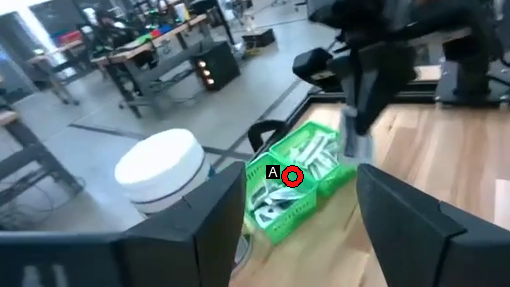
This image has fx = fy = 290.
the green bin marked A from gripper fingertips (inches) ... 16
